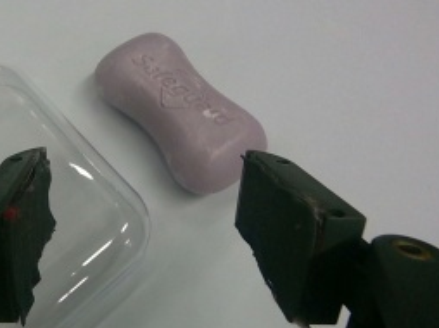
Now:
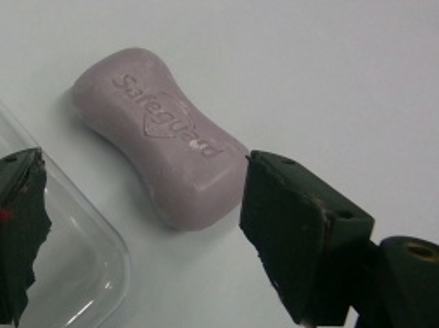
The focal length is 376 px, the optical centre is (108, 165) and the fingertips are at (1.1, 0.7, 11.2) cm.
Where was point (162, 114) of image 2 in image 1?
[177, 88]
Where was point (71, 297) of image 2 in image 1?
[93, 254]
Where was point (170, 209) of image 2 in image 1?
[185, 173]
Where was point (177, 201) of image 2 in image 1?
[192, 164]
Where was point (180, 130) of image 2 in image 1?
[194, 101]
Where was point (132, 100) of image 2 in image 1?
[149, 76]
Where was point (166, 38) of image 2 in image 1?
[183, 28]
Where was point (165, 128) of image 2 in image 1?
[180, 100]
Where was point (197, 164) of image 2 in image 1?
[210, 131]
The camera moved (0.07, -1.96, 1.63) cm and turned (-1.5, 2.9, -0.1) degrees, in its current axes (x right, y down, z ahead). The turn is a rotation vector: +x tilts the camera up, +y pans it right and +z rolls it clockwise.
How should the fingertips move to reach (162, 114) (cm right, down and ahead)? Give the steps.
In image 1: (177, 88)
Lens distortion: small
Corrected for the turn = (177, 88) rotated by (1.5, -2.9, 0.1) degrees = (158, 78)
Parallax in y = 78 - 114 = -36 px
Pixels from centre = 78 - 165 = -87 px
Depth = (focal length * move down - pixels from centre * move ahead) / parallax = (376 * (-1.96) - (-87) * 1.63) / (-36) = (-736.96 - (-141.81)) / (-36) = -595.15 / (-36) = 16.5 cm
Right of the camera = (x - centre x) * depth / focal length = (162 - 108) * 16.5 / 376 = 2.4 cm
Down from the camera = (y - centre y) * depth / focal length = (114 - 165) * 16.5 / 376 = -2.2 cm
From the fingertips = (right, down, depth) - fingertips = (2.4, -2.2, 16.5) - (1.1, 0.7, 11.2) = (1.3, -2.9, 5.3) cm
Between the fingers? no
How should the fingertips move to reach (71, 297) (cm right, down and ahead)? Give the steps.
In image 1: (93, 254)
Lens distortion: small
Corrected for the turn = (93, 254) rotated by (1.5, -2.9, 0.1) degrees = (74, 244)
Parallax in y = 244 - 297 = -53 px
Pixels from centre = 244 - 165 = 79 px
Depth = (focal length * move down - pixels from centre * move ahead) / parallax = (376 * (-1.96) - 79 * 1.63) / (-53) = (-736.96 - 128.77) / (-53) = -865.73 / (-53) = 16.3 cm
Right of the camera = (x - centre x) * depth / focal length = (71 - 108) * 16.3 / 376 = -1.6 cm
Down from the camera = (y - centre y) * depth / focal length = (297 - 165) * 16.3 / 376 = 5.7 cm
From the fingertips = (right, down, depth) - fingertips = (-1.6, 5.7, 16.3) - (1.1, 0.7, 11.2) = (-2.7, 5.0, 5.1) cm
Between the fingers? no
